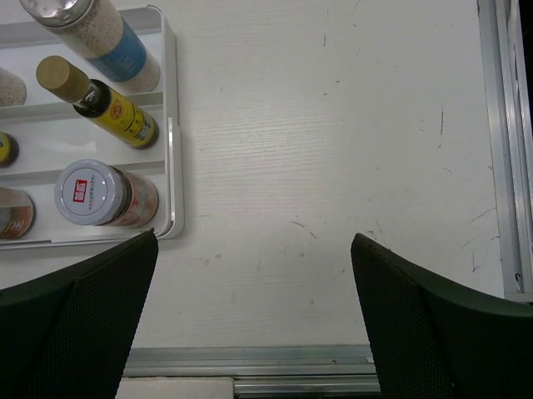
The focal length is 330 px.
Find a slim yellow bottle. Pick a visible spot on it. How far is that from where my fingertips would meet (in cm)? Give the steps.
Where the fingertips would meet: pixel (252, 240), depth: about 14.9 cm
Slim yellow bottle: pixel (92, 97), depth: about 27.6 cm
Forward = object depth - fingertip depth = 27.6 - 14.9 = 12.7 cm
Right of the fingertips: about -14.3 cm
Down from the fingertips: about -10.8 cm
Straight-line distance = sqrt(forward^2 + right^2 + down^2) = sqrt(12.7^2 + (-14.3)^2 + (-10.8)^2) = 22.0 cm
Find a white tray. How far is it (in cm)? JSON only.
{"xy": [54, 137], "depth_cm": 40.5}
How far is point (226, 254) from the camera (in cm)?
38.8
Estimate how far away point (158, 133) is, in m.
0.394
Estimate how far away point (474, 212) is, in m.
0.374
